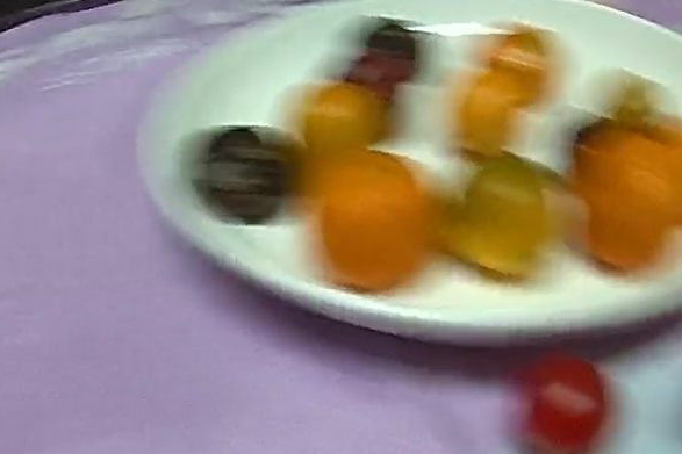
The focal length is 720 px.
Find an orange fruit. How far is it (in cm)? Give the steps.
Location: (374, 206)
Edge pixels: (314, 220), (438, 220)
Apparent size = 438 − 314 = 124 px
True size ≈ 3.9 cm
Depth = focal length × true size ÷ apparent size = 720 × 3.9 ÷ 124 = 22.6 cm
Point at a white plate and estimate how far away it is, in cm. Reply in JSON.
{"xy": [251, 80], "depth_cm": 32.7}
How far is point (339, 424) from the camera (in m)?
0.205
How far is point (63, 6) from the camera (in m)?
0.458
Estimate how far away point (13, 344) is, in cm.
23.1
